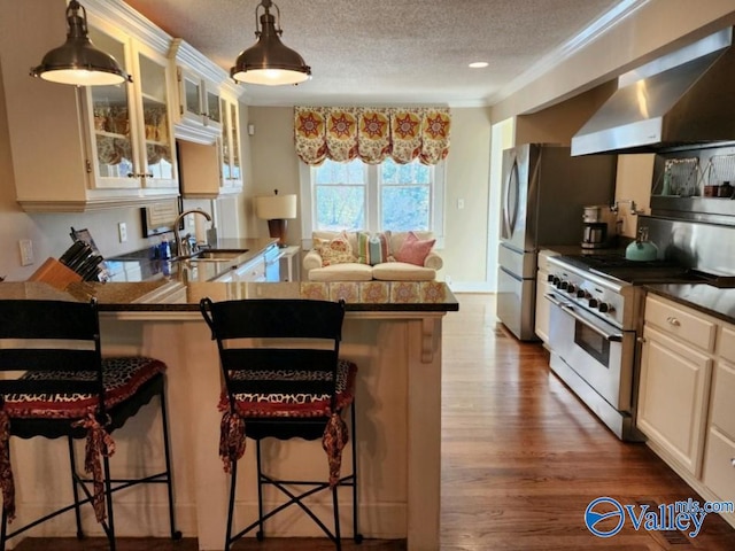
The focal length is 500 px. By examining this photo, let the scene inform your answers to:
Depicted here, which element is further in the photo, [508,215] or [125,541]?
[508,215]

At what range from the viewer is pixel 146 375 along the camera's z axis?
1694mm

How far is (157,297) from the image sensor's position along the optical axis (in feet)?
5.63

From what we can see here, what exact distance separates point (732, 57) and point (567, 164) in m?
1.74

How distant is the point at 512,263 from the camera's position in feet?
14.7

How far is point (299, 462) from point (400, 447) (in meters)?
0.39

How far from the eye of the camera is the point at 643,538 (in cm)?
196

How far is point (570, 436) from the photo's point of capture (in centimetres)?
274

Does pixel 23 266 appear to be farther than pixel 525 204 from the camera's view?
No

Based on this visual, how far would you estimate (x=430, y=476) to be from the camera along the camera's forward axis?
5.89 ft

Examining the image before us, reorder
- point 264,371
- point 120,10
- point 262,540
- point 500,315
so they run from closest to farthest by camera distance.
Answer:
point 264,371
point 262,540
point 120,10
point 500,315

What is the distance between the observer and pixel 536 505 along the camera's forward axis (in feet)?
7.04

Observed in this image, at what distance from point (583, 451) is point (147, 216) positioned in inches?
119

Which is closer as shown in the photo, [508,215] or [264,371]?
[264,371]

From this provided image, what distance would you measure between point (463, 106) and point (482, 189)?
3.41ft

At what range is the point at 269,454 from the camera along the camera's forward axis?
1.91m

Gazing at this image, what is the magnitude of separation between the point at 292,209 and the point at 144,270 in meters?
2.99

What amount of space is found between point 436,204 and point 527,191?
2218mm

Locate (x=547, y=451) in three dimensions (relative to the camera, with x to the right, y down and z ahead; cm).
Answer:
(93, 91, 258)

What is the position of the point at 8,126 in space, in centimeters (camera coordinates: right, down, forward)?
(-153, -64, 214)

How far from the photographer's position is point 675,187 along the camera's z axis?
3164 mm

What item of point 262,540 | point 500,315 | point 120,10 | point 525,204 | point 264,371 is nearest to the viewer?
point 264,371

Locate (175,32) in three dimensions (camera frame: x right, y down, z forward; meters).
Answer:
(-1.22, -1.55, 3.19)
